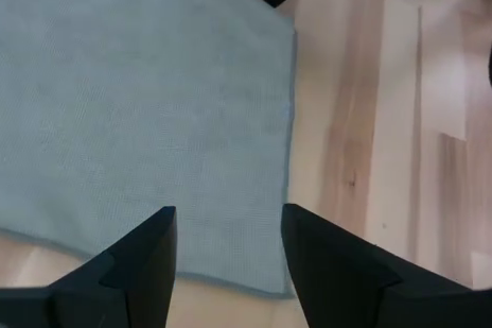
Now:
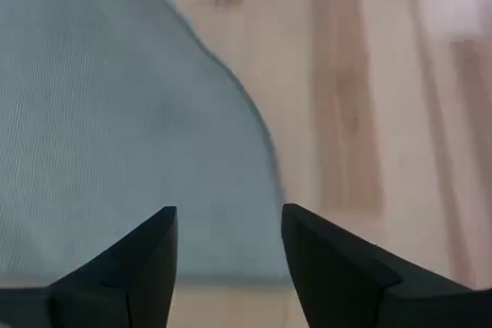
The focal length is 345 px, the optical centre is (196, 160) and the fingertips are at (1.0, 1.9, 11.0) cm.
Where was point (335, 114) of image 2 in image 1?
[339, 171]
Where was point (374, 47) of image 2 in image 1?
[380, 125]
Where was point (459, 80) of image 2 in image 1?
[439, 166]
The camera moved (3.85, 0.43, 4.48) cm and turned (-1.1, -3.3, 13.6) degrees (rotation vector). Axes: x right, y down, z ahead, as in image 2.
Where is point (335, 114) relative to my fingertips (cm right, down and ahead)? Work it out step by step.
Same point in image 1: (339, 171)
Lens distortion: small
Corrected for the turn = (339, 171) rotated by (1.1, 3.3, -13.6) degrees = (361, 127)
Disparity in x = 361 - 335 = 26 px
Pixels from centre = 361 - 196 = 165 px
Depth = (focal length * move right - pixels from centre * move ahead) / disparity = (345 * 3.85 - 165 * 4.48) / 26 = (1328.25 - 739.2) / 26 = 589.05 / 26 = 22.7 cm
Right of the camera = (x - centre x) * depth / focal length = (335 - 196) * 22.7 / 345 = 9.1 cm
Down from the camera = (y - centre y) * depth / focal length = (114 - 160) * 22.7 / 345 = -3.0 cm
From the fingertips = (right, down, depth) - fingertips = (9.1, -3.0, 22.7) - (1.0, 1.9, 11.0) = (8.1, -4.9, 11.7) cm
Between the fingers? no
